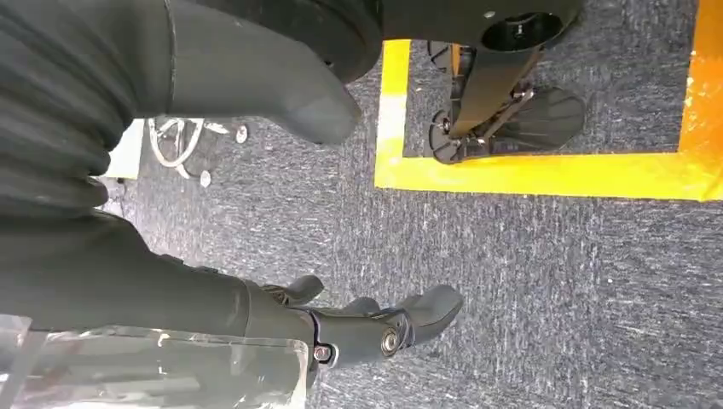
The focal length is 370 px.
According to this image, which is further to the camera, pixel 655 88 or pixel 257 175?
pixel 257 175

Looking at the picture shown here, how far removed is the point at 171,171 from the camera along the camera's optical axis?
1260 millimetres

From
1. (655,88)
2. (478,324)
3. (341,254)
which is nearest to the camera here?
(655,88)

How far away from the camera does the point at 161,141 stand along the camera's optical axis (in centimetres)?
126.4

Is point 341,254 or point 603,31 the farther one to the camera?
point 341,254

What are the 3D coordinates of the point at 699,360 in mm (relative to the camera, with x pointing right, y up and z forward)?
(409, -185, 444)

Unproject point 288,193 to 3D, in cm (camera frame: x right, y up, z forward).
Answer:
(-17.6, 3.3, 89.4)

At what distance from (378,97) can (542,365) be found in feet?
1.802

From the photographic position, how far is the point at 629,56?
48.8 centimetres

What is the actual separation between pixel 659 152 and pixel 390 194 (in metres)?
0.415

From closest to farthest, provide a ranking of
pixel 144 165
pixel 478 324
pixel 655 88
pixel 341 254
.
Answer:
1. pixel 655 88
2. pixel 478 324
3. pixel 341 254
4. pixel 144 165

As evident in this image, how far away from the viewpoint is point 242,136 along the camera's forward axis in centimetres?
101.2

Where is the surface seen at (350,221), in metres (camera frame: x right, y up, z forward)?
(-0.022, -0.029, 0.778)

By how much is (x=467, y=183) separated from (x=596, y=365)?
1.050 feet

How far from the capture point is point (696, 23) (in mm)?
447

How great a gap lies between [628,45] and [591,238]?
0.263 metres

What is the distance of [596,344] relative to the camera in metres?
0.508

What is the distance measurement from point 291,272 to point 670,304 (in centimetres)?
70.2

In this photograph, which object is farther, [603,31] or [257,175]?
[257,175]

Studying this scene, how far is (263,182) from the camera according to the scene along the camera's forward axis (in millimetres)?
952

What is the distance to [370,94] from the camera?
0.752 meters

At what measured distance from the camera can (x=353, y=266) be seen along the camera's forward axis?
77.1cm

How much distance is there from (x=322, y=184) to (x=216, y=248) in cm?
46.2
